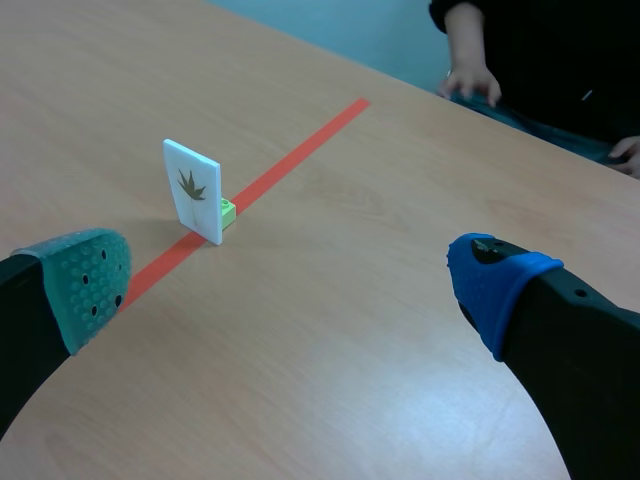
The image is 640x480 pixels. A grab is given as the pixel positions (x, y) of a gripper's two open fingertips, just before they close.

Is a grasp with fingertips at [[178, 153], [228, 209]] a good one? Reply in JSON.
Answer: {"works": true}

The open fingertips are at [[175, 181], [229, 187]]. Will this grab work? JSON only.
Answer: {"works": false, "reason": "slips"}

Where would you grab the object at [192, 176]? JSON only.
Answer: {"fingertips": [[158, 163], [230, 200]]}

